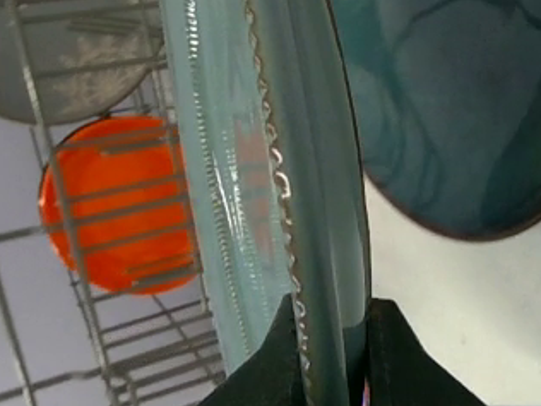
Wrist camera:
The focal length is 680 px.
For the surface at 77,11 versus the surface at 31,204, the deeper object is the surface at 31,204.
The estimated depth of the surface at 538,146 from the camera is 22 cm.
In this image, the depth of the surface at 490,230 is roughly 25 cm.
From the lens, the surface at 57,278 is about 93 cm away.
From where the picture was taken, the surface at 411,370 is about 10 cm away.
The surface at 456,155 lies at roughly 27 cm from the camera.
